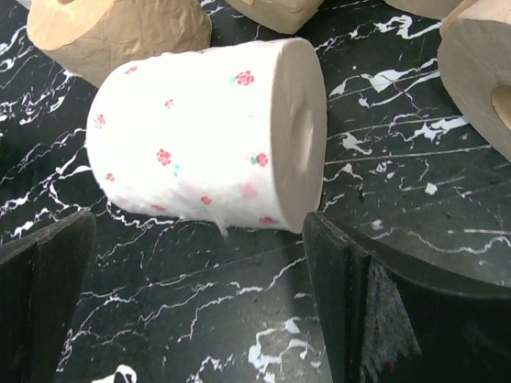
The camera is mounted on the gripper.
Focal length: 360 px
With respect to the gripper tips, the lateral displacement of the white paper roll at <210, 135> is 0.5 cm to the right.
The tan roll at <105, 11> is located 16.4 cm from the end effector's fingertips.
The range from the camera to the white paper roll at <210, 135> is 17.0 cm.
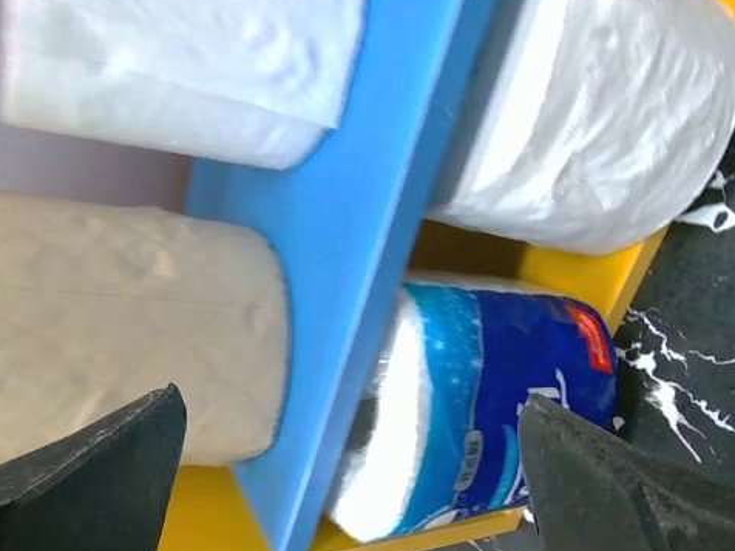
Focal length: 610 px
With respect to the gripper tips, the lateral displacement of the blue board at <340, 216> is 0.4 cm to the left.
The plastic-wrapped white roll at <107, 303> is located 9.7 cm from the end effector's fingertips.
The range from the camera to the blue board at <340, 216> is 20.8 cm.
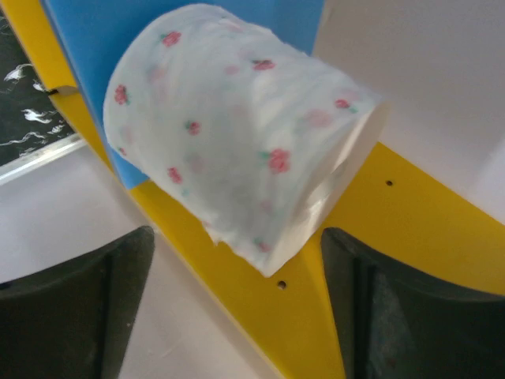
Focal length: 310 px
With respect to the gripper tips, the lateral displacement of the white roll is 0.5 cm to the right.
The blue board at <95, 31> is located 11.2 cm from the end effector's fingertips.
The range from the camera to the white roll is 11.9 cm.
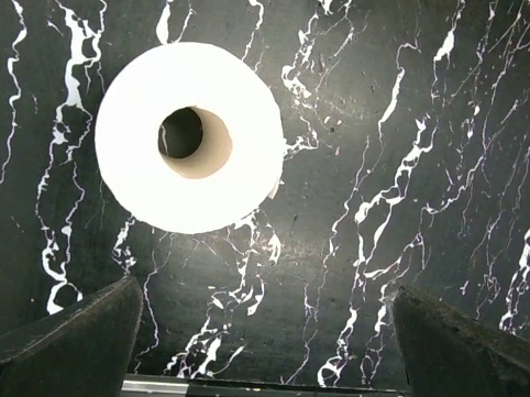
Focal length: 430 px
With respect to the gripper tips, the lateral displacement of the white paper roll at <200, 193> is 3.8 cm to the left.
The range from the camera to the white paper roll is 24.6 cm.
